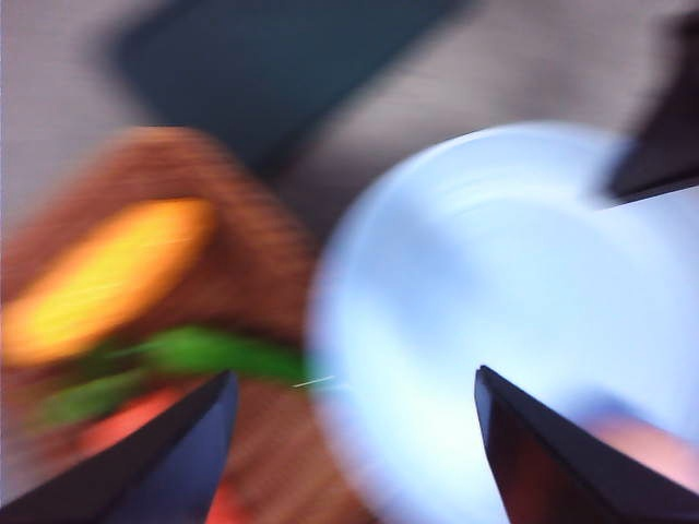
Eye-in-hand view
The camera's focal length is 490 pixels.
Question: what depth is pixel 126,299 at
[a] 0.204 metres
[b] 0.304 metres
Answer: b

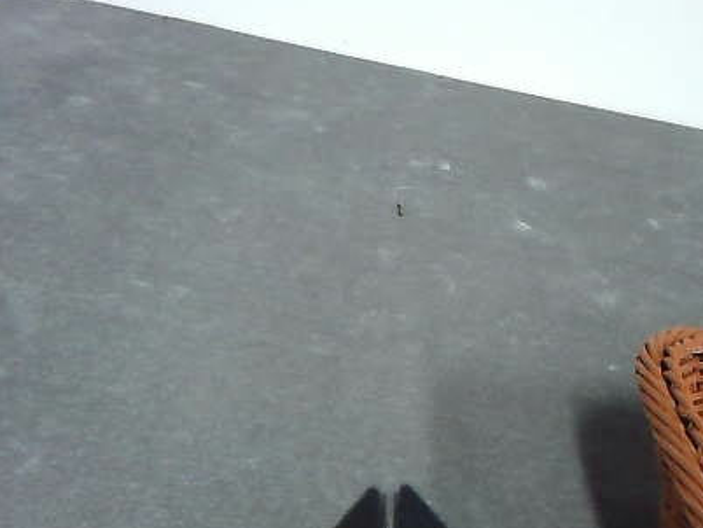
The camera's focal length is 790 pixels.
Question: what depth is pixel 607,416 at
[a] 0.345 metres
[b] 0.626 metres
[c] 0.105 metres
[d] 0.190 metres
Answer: a

